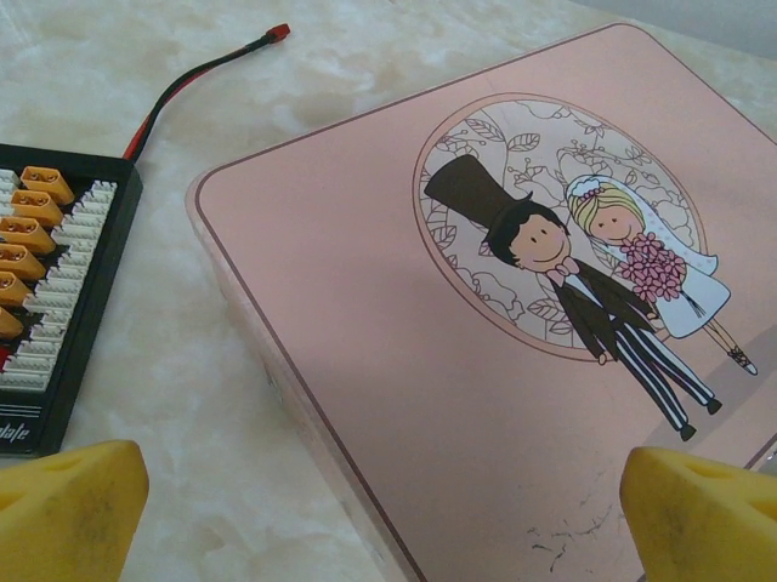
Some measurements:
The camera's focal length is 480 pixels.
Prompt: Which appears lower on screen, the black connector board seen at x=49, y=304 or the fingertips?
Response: The fingertips are lower in the 2D image.

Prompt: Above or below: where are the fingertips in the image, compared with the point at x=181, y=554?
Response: In the image, the fingertips are above the point at x=181, y=554.

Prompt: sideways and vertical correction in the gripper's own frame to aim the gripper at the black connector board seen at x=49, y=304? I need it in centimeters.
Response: The in-plane displacement from the gripper axis to the black connector board seen at x=49, y=304 amounts to 14.8 cm to the left and 2.3 cm down.

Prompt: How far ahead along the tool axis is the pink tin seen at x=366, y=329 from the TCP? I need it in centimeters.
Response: About 5.8 cm, forward only.

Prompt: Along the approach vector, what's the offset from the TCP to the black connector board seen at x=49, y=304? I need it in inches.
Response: 4.3 in or so.

